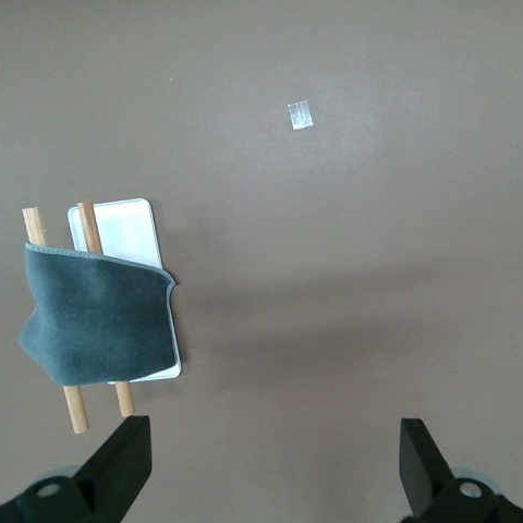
Suppose a robot must pull the grey cloth at pixel (98,327), not push it, so it lines up with the image centre. Which side of the grey cloth at pixel (98,327) should the gripper hold, left or right?
[A] right [B] left
Answer: A
Scanning this image left to right, as in English, would you reach the grey cloth at pixel (98,327) after or before the centre?
[A] after [B] before
Answer: B
